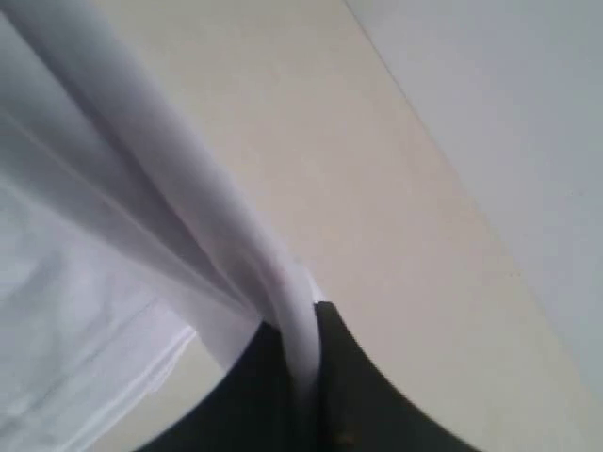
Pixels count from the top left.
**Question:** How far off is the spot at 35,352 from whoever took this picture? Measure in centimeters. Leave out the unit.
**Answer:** 19.4

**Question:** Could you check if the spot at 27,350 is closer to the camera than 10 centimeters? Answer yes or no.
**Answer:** no

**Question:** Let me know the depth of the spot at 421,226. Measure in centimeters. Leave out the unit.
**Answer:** 35.5

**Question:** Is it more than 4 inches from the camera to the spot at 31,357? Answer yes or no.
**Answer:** yes

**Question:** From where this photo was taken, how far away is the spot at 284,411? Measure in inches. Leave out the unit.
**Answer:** 2.8

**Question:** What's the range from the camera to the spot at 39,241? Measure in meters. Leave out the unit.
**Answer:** 0.202

